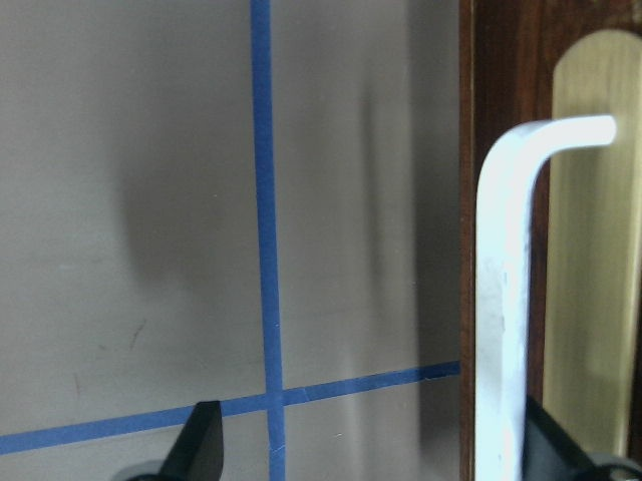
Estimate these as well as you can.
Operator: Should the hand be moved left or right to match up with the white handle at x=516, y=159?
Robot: Right.
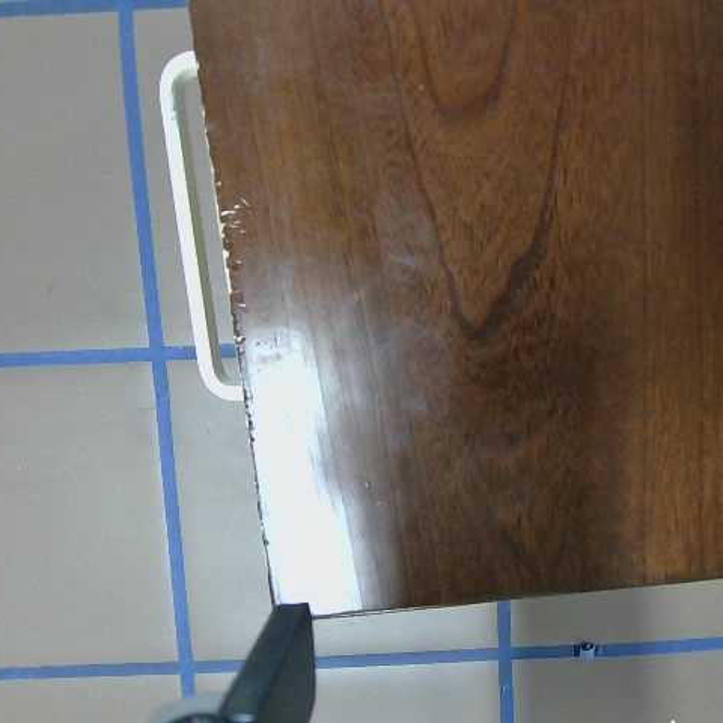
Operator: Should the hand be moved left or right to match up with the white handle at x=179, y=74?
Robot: Left.
